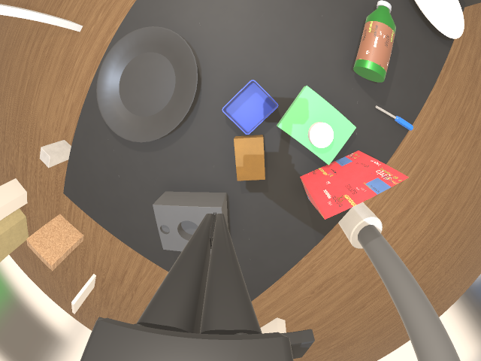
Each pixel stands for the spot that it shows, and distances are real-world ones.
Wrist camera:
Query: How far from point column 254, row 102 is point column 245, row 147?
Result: 83 millimetres
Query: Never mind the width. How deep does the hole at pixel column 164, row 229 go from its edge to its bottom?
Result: 7 millimetres
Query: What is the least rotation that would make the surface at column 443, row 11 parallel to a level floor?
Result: 0 degrees
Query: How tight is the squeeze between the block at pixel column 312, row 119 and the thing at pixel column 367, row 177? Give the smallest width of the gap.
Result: 6 millimetres
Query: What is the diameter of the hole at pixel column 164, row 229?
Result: 22 millimetres
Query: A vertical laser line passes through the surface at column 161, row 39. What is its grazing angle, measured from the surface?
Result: 63 degrees
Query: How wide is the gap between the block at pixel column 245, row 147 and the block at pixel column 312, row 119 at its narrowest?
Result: 31 millimetres
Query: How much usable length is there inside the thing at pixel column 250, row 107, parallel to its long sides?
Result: 73 millimetres
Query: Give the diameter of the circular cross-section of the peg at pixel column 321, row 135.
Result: 45 millimetres
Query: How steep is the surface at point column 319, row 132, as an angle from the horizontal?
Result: 0 degrees
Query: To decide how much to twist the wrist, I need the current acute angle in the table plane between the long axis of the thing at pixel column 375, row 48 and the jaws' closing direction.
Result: 72 degrees
